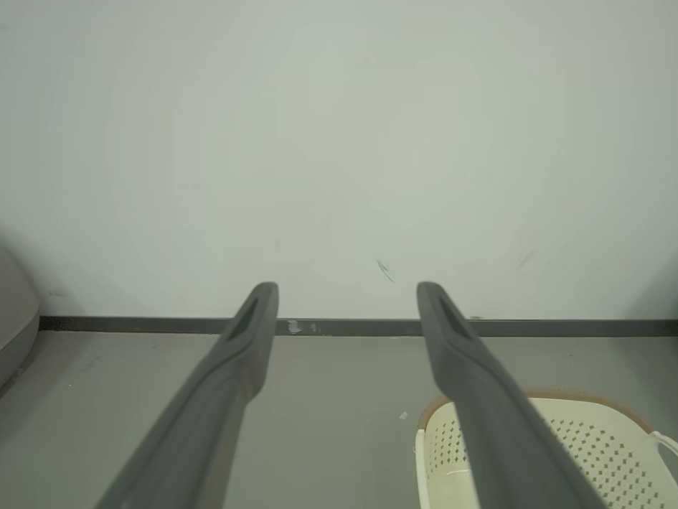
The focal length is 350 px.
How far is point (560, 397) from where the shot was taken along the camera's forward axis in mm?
439

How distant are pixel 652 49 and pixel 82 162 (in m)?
0.90

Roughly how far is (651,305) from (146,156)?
987 mm

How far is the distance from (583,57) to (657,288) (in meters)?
0.48

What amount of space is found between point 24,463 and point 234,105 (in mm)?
666

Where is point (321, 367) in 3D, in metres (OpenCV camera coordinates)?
(-0.033, 0.222, 0.697)

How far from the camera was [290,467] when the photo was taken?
21.45 inches

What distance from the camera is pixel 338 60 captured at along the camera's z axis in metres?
0.48

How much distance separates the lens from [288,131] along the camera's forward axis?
0.55m

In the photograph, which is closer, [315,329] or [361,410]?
[361,410]

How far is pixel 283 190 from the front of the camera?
23.85 inches

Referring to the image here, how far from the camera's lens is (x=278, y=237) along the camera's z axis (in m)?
0.66

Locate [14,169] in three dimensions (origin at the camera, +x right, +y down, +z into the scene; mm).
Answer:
(-596, -157, 639)

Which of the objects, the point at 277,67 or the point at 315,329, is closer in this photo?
the point at 277,67

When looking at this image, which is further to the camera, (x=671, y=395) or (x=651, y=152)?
(x=671, y=395)

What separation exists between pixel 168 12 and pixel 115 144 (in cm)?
23.7

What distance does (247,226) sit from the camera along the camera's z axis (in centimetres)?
65.5

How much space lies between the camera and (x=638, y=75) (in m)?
0.44

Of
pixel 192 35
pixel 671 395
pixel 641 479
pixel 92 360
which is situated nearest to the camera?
pixel 641 479

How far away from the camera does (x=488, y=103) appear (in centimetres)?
48.8

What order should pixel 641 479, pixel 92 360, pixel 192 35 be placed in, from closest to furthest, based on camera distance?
1. pixel 641 479
2. pixel 192 35
3. pixel 92 360

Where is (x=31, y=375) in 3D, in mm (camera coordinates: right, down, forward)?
(-626, 246, 720)

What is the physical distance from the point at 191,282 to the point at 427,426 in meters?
0.55
